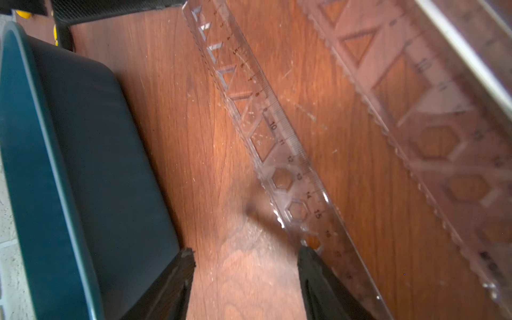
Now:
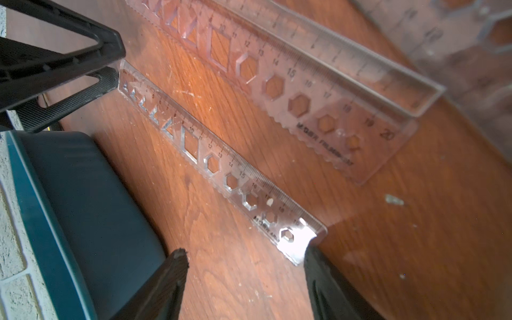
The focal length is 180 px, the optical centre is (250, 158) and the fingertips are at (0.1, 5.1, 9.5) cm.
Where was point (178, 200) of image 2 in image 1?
[225, 218]
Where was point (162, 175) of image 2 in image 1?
[213, 179]
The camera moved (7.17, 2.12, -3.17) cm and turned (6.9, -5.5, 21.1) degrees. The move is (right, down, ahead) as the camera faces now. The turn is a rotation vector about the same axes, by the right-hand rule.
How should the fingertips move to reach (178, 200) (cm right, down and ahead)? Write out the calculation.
Match in image 1: (225, 218)
Lens distortion: small
Corrected for the turn = (225, 218) rotated by (-6.9, 5.5, -21.1) degrees = (270, 245)
Shift in x = 270 − 178 = 92 px
Pixels from centre = 270 − 250 = 20 px
Depth = (focal length × move right − pixels from centre × move ahead) / shift = (180 × 7.17 − 20 × (-3.17)) / 92 = (1290.6 − (-63.4)) / 92 = 1354 / 92 = 14.7 cm
Right of the camera ≈ -5.8 cm
Down from the camera ≈ 3.2 cm
Offset = (right, down, depth) − fingertips = (-5.8, 3.2, 14.7) − (0.1, 5.1, 9.5) = (-5.9, -1.9, 5.2) cm
Between the fingers? no
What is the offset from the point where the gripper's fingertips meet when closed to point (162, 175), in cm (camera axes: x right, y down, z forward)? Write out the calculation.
Match in image 1: (213, 179)
Lens distortion: small
Corrected for the turn = (213, 179) rotated by (-6.9, 5.5, -21.1) degrees = (244, 210)
Shift in x = 244 − 162 = 82 px
Pixels from centre = 244 − 250 = -6 px
Depth = (focal length × move right − pixels from centre × move ahead) / shift = (180 × 7.17 − (-6) × (-3.17)) / 82 = (1290.6 − 19.02) / 82 = 1271.58 / 82 = 15.5 cm
Right of the camera ≈ -7.5 cm
Down from the camera ≈ 1.3 cm
Offset = (right, down, depth) − fingertips = (-7.5, 1.3, 15.5) − (0.1, 5.1, 9.5) = (-7.6, -3.8, 6.0) cm
Between the fingers? no
